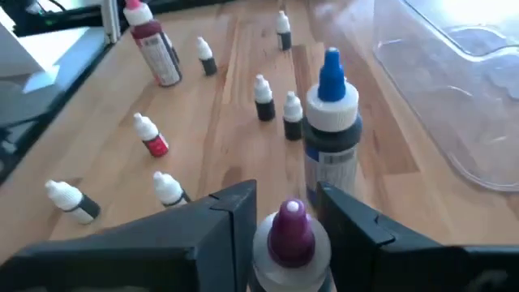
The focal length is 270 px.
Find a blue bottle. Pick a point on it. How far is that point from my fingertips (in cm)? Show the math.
Where the fingertips would meet: pixel (289, 192), depth ~ 10.9 cm
Blue bottle: pixel (332, 121), depth ~ 13.5 cm
Forward = object depth - fingertip depth = 13.5 - 10.9 = 2.6 cm
Right of the fingertips ~ 2.5 cm
Down from the fingertips ~ -3.2 cm
Distance = sqrt(forward**2 + right**2 + down**2) = sqrt(2.6**2 + 2.5**2 + (-3.2)**2) = 4.8 cm
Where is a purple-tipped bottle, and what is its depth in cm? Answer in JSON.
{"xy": [290, 246], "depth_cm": 7.5}
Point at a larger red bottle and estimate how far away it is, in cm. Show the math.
Position in the image: (148, 35)
Edges: (139, 48), (164, 34)
Apparent span = sqrt((164 - 139)**2 + (48 - 34)**2) = 29 px
Actual span ~ 3.3 cm
Depth = focal length * actual span / apparent span = 270 * 3.3 / 29 = 30.7 cm
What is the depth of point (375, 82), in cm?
29.1
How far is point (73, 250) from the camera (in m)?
0.037
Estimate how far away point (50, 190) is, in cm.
19.6
